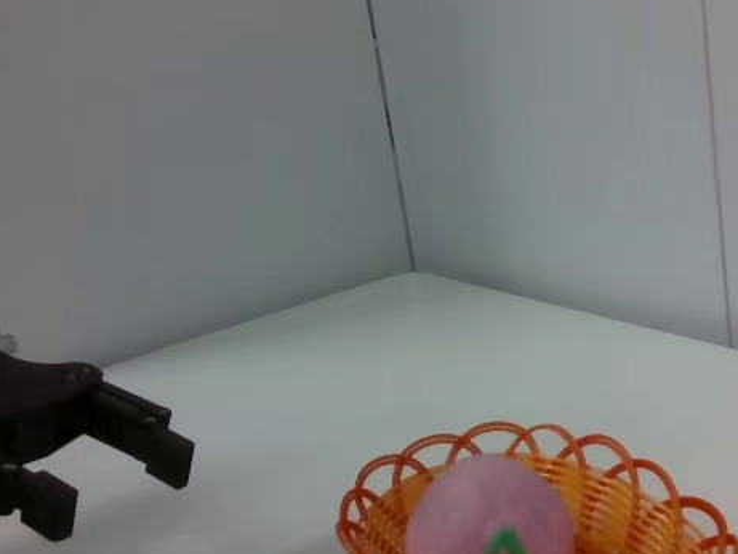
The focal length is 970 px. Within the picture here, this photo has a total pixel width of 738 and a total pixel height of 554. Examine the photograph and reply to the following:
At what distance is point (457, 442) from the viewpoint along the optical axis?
461mm

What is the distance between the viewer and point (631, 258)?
699 mm

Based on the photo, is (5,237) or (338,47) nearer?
(5,237)

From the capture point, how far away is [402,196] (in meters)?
0.964

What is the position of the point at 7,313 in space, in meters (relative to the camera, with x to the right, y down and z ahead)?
(-0.306, 0.031, 0.824)

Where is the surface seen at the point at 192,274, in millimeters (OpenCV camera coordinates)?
(-160, -2, 882)

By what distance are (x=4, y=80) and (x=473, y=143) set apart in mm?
387

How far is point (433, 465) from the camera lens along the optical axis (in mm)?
535

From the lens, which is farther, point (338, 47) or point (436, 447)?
point (338, 47)

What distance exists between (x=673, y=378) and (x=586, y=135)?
0.201 metres

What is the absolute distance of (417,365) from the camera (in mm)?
694

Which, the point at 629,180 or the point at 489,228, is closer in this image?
the point at 629,180

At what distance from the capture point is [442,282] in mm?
907

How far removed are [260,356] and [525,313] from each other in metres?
0.217

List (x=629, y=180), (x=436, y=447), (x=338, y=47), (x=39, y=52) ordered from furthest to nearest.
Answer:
(x=338, y=47) → (x=39, y=52) → (x=629, y=180) → (x=436, y=447)

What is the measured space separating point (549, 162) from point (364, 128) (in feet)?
0.793

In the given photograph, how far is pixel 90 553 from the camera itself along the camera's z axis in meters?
0.509

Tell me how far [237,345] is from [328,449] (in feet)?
0.888

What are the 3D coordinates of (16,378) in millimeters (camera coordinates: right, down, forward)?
(-144, 42, 397)

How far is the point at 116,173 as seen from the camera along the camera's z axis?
0.837m

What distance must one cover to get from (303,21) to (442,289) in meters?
0.275

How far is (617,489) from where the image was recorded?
407mm

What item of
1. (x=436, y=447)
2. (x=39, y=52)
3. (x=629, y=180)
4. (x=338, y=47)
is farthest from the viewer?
(x=338, y=47)
